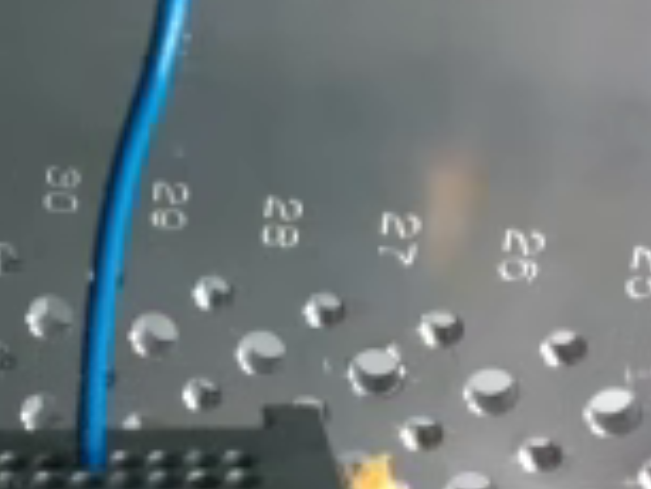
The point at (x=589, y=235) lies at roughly 22.1 cm from the camera.
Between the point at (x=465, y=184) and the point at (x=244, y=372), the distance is 5.1 cm.
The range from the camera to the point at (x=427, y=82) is 21.7 cm.
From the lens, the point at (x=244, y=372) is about 23.3 cm away.
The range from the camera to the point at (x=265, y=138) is 22.1 cm.
